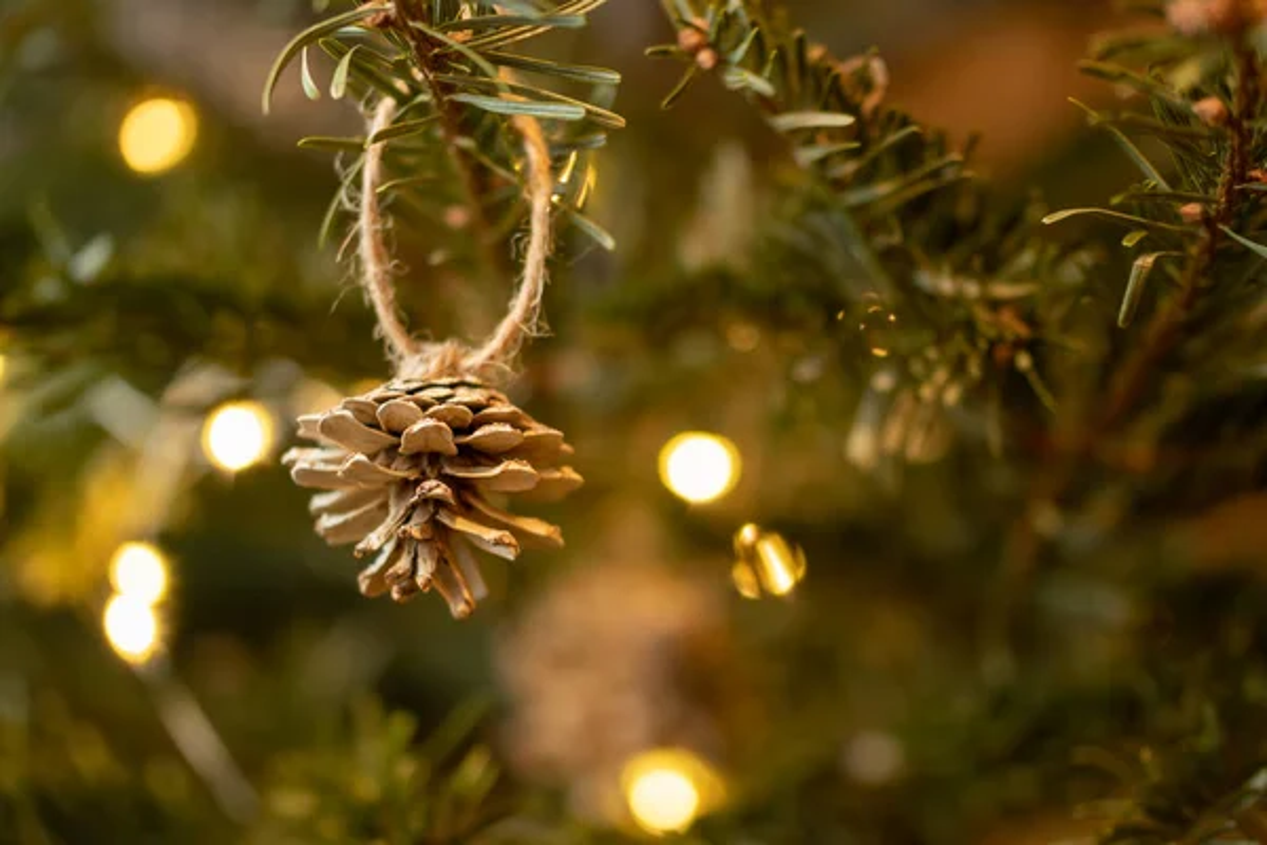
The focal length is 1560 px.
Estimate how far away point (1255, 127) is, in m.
0.225
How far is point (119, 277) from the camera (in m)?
0.303
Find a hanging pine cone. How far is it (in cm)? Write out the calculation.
Position in the image: (429, 482)
Endpoints: (292, 476), (577, 486)
Size in pixels = sqrt((577 - 292)^2 + (486 - 476)^2) = 285 px
Actual size: about 4.5 cm
Distance from the camera = focal length * actual size / size in pixels = 1560 * 4.5 / 285 = 24.6 cm
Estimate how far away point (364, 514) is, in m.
0.259
